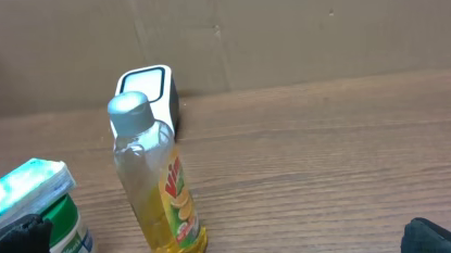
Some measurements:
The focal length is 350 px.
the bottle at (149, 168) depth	10.4 inches
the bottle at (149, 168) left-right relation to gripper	Left
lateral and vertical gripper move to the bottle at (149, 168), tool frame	Left by 2.6 inches, down by 3.2 inches
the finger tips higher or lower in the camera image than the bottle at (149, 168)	Lower
